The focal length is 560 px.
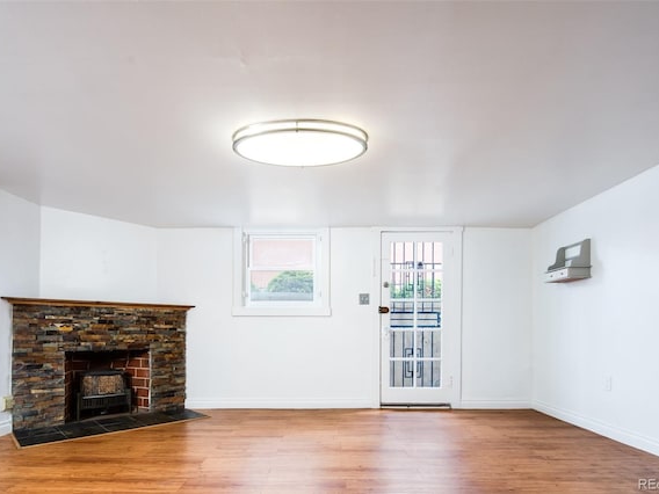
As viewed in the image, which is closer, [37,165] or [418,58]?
[418,58]

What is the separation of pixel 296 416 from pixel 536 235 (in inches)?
132

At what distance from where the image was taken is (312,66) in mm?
2203

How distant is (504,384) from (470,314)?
34.3 inches

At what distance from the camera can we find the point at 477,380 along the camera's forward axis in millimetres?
6436

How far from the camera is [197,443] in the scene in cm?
469

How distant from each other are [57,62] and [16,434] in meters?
3.75

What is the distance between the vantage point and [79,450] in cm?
440

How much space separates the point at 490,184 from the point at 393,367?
2909 mm

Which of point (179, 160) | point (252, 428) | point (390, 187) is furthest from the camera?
point (252, 428)

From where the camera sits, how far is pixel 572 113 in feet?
8.87

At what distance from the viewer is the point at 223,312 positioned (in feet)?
21.6

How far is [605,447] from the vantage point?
173 inches

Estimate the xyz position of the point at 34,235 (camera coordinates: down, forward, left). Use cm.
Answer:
(-10, 534, 276)

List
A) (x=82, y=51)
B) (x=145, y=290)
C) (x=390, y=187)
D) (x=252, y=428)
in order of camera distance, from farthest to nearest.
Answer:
(x=145, y=290) → (x=252, y=428) → (x=390, y=187) → (x=82, y=51)

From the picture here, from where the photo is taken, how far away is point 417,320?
653cm

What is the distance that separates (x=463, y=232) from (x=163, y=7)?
5.26m

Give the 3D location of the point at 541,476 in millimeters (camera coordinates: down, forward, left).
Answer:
(1508, 3688, -1394)

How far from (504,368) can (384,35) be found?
5291 millimetres

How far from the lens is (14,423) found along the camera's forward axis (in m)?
4.82

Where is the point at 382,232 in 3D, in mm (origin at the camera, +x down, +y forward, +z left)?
(-169, 6585, -618)

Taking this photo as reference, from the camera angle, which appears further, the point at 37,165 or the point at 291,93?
the point at 37,165

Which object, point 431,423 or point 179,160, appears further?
point 431,423
